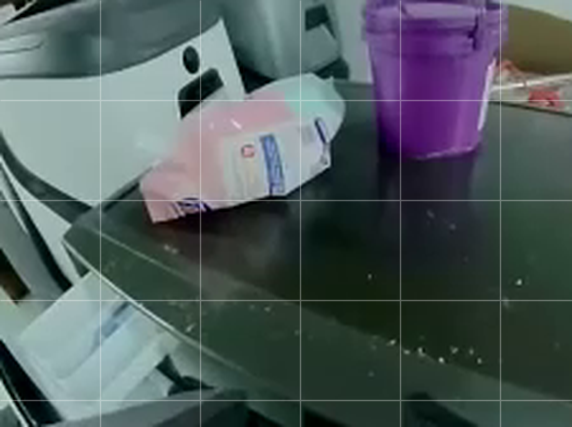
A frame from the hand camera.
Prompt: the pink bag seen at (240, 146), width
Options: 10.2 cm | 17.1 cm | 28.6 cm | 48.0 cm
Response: 10.2 cm

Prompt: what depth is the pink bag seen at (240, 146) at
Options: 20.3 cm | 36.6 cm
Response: 36.6 cm

